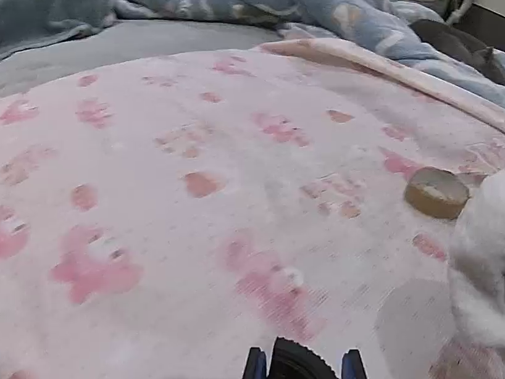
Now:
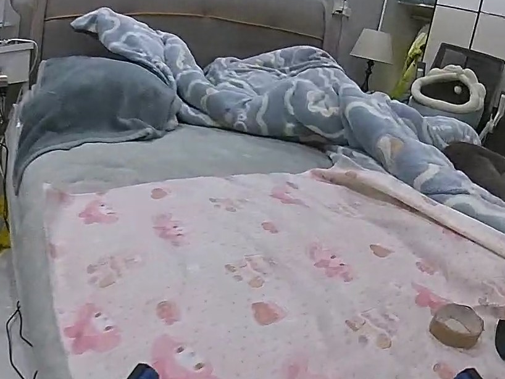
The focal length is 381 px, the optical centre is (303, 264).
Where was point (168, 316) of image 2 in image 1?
[84, 202]
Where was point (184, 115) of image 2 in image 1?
[122, 11]
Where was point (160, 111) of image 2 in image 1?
[95, 8]
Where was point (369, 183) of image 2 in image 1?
[325, 50]
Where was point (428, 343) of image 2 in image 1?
[403, 213]
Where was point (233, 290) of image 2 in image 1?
[162, 164]
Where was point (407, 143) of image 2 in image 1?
[366, 11]
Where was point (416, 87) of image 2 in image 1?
out of view
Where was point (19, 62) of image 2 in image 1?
out of view
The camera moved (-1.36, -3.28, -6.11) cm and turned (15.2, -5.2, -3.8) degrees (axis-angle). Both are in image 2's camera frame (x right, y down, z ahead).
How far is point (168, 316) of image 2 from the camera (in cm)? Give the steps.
Same point in image 1: (84, 202)
Lens distortion: too large to triangulate
Depth by eye ≈ 30.8 cm
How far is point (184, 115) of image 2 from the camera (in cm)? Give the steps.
Same point in image 1: (122, 11)
Lens distortion: too large to triangulate
Depth by eye ≈ 93.0 cm
